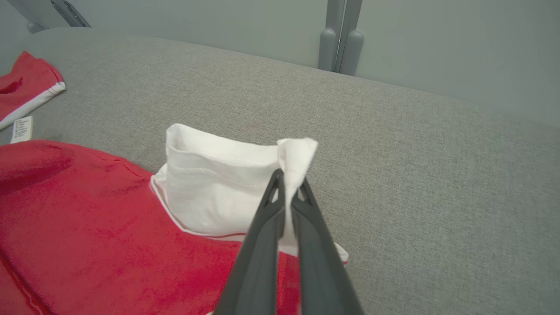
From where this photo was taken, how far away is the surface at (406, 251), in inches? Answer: Approx. 7.2 inches.
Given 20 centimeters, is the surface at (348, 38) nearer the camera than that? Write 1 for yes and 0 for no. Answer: 0
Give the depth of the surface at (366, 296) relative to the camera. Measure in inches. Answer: Approx. 6.7 inches.
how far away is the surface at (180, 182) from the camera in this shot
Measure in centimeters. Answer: Approx. 12.8 centimeters.
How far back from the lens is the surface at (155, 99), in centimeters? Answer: Approx. 27.9 centimeters.
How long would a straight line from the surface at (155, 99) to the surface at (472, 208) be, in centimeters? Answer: Approx. 37.3 centimeters.
